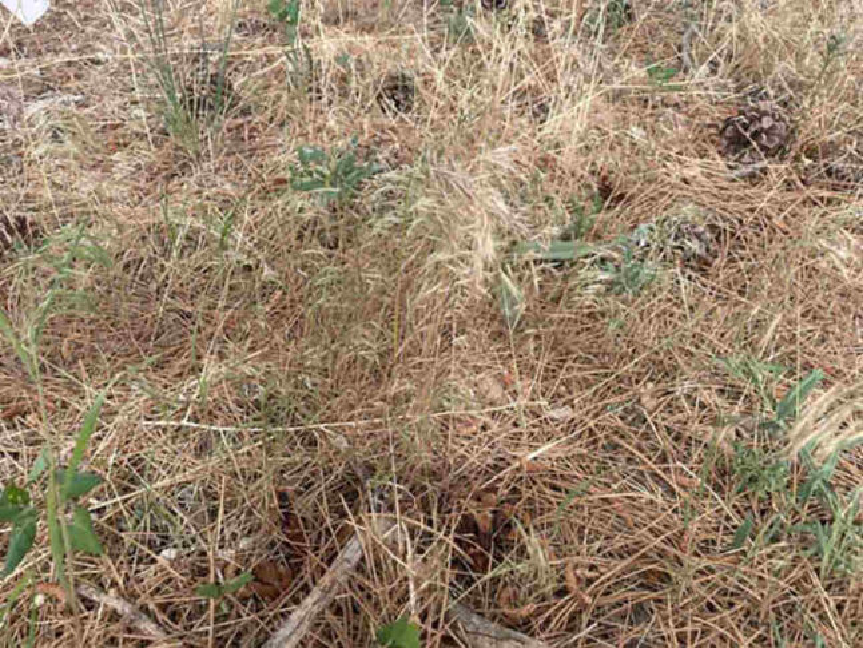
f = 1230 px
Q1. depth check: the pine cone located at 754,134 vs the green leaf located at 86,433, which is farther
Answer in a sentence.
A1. My answer is the pine cone.

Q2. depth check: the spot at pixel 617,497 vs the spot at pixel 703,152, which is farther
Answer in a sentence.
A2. My answer is the spot at pixel 703,152.

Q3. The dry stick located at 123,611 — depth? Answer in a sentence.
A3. I'd estimate 1.12 m.

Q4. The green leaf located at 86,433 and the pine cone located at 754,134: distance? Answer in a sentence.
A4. That's roughly 1.00 m.

